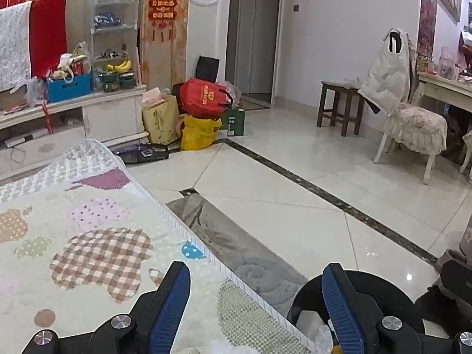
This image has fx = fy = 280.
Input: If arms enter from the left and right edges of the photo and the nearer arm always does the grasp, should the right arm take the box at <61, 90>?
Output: No.
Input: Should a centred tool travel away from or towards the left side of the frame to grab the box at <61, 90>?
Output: Towards.
